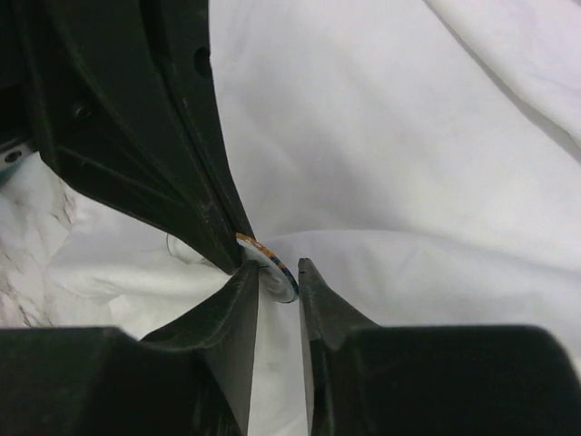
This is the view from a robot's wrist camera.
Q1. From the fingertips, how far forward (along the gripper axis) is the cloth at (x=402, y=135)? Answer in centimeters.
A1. Roughly 13.3 cm.

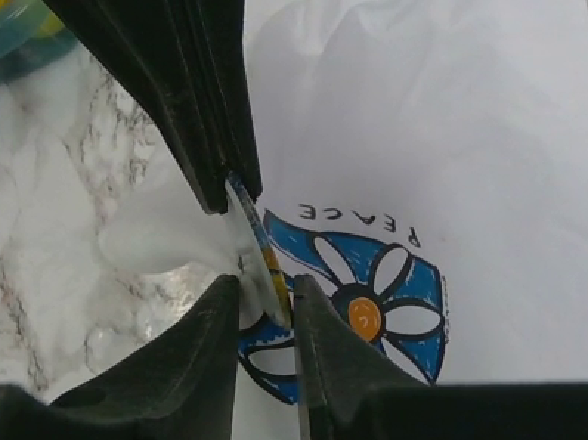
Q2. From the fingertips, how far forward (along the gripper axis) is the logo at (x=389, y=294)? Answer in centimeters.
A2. Roughly 2.2 cm.

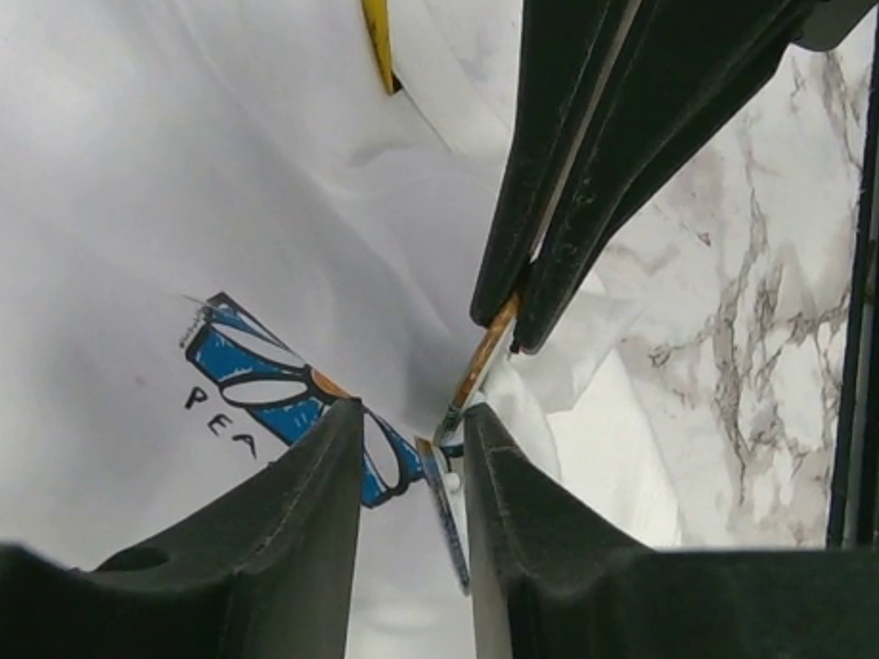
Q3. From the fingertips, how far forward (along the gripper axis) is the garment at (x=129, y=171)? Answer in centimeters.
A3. Roughly 11.6 cm.

